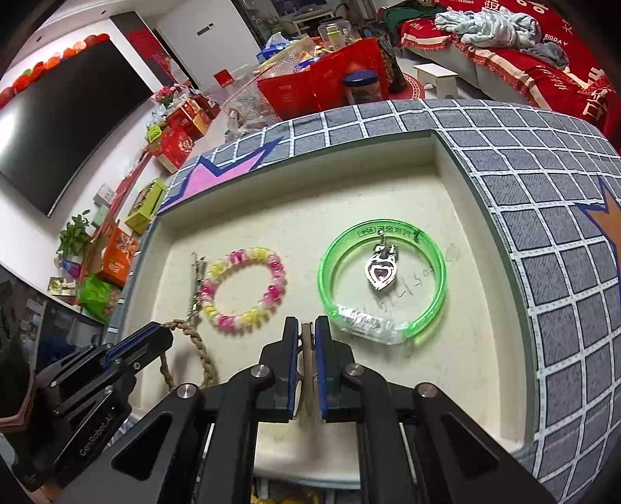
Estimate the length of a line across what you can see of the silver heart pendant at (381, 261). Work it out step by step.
Real size ≈ 1.7 cm
Edges: (370, 257), (397, 267)
Size in the image = √((397 − 370)² + (267 − 257)²) = 29 px
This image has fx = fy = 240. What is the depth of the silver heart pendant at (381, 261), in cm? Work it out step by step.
Depth = focal length × real size ÷ size in the image = 240 × 1.7 ÷ 29 = 14.1 cm
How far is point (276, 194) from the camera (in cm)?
20.1
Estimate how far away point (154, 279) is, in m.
0.22
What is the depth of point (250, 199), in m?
0.21
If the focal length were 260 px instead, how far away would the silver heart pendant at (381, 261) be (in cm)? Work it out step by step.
Depth = focal length × real size ÷ size in the image = 260 × 1.7 ÷ 29 = 15.2 cm
